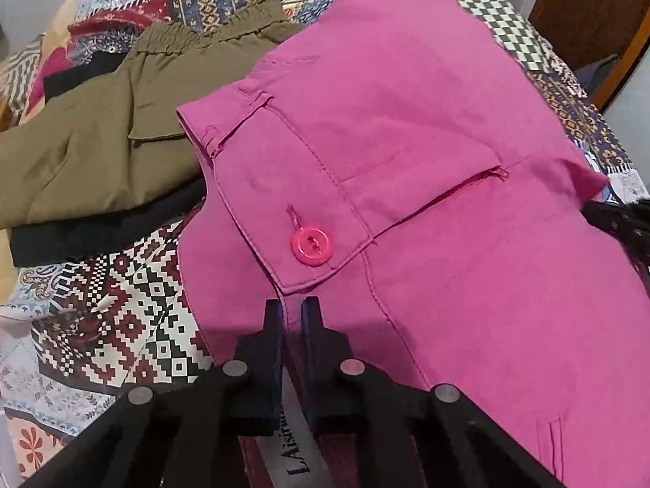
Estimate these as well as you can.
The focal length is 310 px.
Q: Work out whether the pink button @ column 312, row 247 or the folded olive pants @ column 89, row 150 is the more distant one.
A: The folded olive pants
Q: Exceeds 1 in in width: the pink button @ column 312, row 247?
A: Nope
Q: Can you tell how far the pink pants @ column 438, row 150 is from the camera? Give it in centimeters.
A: 12.3 cm
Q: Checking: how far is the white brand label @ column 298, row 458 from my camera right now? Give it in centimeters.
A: 8.9 cm
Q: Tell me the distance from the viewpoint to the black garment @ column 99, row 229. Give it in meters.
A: 0.202 m
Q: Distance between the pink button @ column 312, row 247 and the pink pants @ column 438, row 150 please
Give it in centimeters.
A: 7.4 cm
